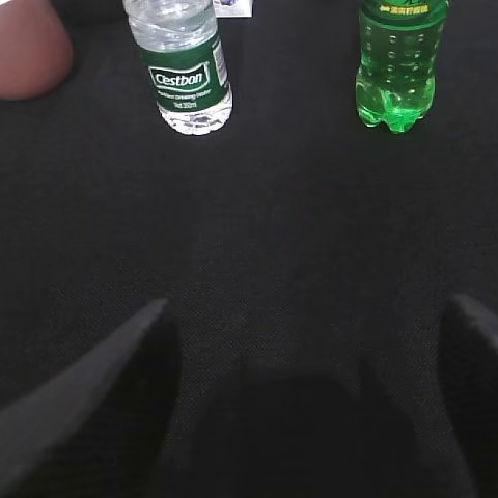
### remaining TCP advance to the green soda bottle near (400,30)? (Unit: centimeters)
24.5

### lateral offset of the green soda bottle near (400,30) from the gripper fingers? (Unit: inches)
right by 2.4

